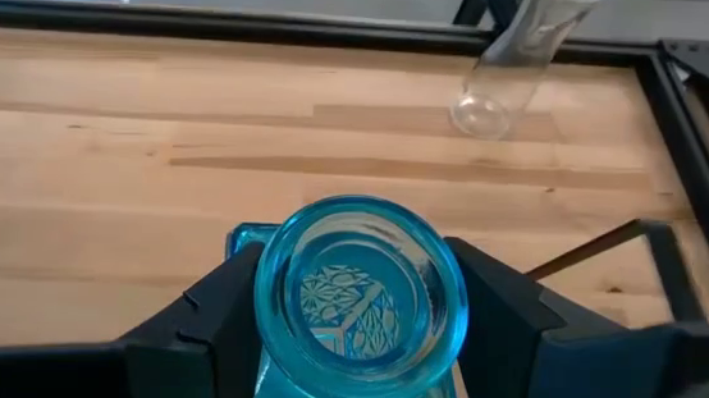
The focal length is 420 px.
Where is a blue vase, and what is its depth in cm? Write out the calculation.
Pixel: (361, 303)
Opposite edges: (255, 307), (466, 307)
Apparent size = 466 − 255 = 211 px
True size ≈ 4.1 cm
Depth = focal length × true size ÷ apparent size = 420 × 4.1 ÷ 211 = 8.2 cm
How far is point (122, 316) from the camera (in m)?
0.287
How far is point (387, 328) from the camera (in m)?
0.088
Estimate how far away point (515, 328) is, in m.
0.066
